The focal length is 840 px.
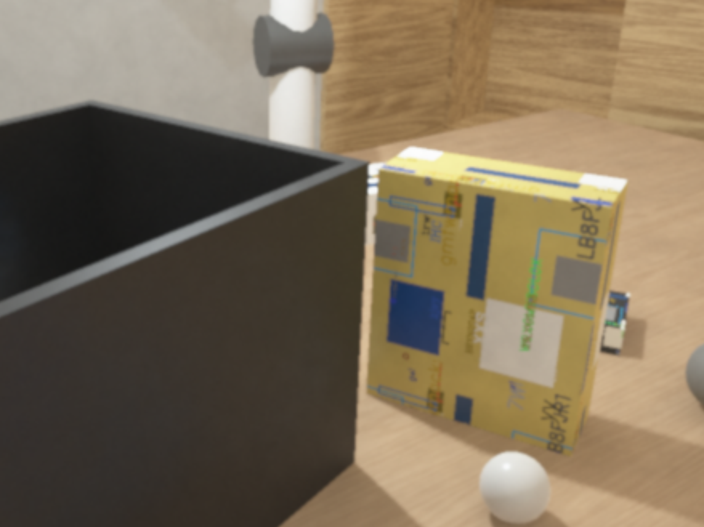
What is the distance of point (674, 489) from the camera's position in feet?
1.968

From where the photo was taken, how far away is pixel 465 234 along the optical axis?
595 millimetres

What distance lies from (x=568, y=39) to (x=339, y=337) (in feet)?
4.619

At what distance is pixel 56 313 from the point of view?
33.5 cm

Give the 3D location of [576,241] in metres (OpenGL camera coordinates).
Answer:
(0.142, 0.015, -0.564)

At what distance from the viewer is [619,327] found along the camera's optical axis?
29.55 inches

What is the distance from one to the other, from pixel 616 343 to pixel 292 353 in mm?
367

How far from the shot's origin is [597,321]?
0.600m

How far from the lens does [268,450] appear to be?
1.645ft

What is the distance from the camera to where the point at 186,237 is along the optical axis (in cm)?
39.1

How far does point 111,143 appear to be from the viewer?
62.7cm

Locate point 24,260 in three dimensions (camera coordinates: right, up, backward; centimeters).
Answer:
(-24.8, 0.2, -61.5)

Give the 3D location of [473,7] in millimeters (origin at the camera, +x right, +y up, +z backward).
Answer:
(247, 528, -1755)

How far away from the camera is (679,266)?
37.18 inches
